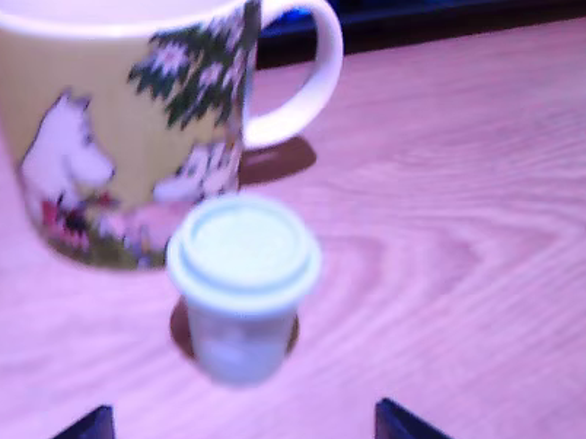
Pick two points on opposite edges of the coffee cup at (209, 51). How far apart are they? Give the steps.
Physical size: about 10.2 cm
Endpoints: (0, 130), (329, 7)
Apparent size = sqrt((329 - 0)^2 + (130 - 7)^2) = 351 px
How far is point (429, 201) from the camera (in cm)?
23.3
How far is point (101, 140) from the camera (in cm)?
16.8
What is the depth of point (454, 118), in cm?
27.5
